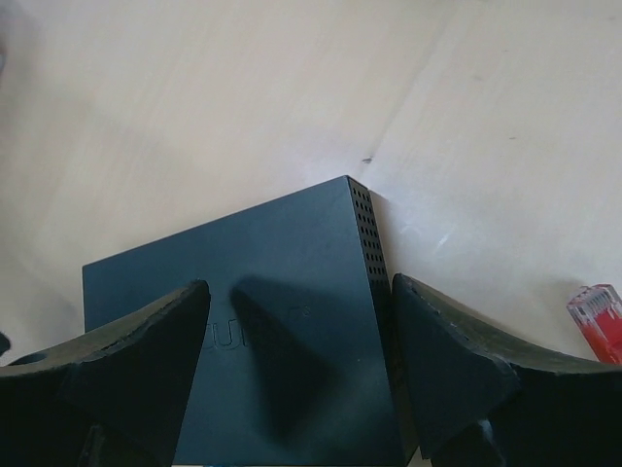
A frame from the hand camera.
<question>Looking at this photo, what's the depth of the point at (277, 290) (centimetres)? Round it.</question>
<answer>About 15 centimetres</answer>
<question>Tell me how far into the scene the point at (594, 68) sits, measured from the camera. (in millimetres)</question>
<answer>About 127 millimetres</answer>
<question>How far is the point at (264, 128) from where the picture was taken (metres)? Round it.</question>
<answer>About 0.19 metres</answer>
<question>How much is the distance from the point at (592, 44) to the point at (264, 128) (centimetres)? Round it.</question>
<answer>About 13 centimetres</answer>
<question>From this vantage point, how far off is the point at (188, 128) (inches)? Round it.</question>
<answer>About 8 inches</answer>
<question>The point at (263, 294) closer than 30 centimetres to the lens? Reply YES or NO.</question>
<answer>YES</answer>
